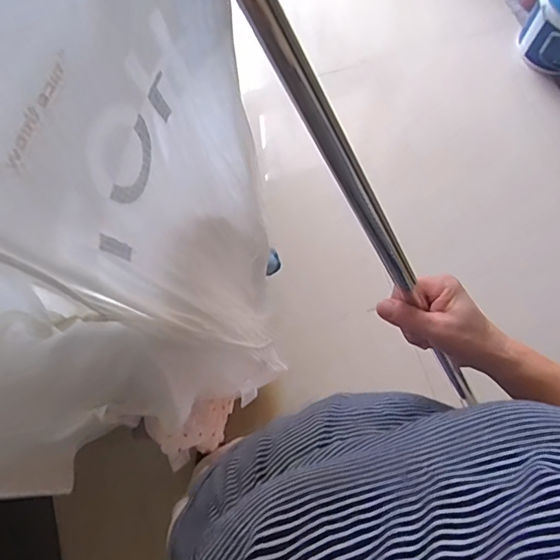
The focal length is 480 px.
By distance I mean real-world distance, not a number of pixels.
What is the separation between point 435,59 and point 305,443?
1805 mm

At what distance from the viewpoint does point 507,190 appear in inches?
70.39

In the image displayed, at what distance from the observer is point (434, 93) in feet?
6.118

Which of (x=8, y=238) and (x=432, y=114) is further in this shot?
(x=432, y=114)

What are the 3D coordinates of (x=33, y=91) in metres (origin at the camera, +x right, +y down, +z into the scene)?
(-0.161, -0.124, 0.316)

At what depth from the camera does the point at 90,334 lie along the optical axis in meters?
0.466

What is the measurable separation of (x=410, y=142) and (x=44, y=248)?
1.932 metres

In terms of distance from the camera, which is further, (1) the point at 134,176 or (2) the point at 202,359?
(2) the point at 202,359

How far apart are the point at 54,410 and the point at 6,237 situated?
0.778ft

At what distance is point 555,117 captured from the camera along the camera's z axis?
4.911 ft

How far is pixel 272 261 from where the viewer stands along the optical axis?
0.976 m

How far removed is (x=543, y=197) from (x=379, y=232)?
1598 mm

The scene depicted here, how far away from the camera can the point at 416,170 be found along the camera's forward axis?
2.085m

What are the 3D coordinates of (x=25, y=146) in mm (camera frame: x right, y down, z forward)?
(-169, -89, 321)

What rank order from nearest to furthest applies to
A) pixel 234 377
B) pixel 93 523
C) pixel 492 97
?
pixel 234 377 < pixel 93 523 < pixel 492 97

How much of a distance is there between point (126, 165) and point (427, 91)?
174.8 centimetres

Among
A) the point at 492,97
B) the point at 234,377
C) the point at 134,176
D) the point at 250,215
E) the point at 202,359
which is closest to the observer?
the point at 134,176

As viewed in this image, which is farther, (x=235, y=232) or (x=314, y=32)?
(x=314, y=32)

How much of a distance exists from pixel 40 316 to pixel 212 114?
0.305 metres

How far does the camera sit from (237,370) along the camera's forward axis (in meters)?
0.668

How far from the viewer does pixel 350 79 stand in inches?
78.33

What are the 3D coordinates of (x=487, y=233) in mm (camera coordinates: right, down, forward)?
(873, -196, 1968)

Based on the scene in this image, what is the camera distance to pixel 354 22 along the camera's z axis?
71.73 inches
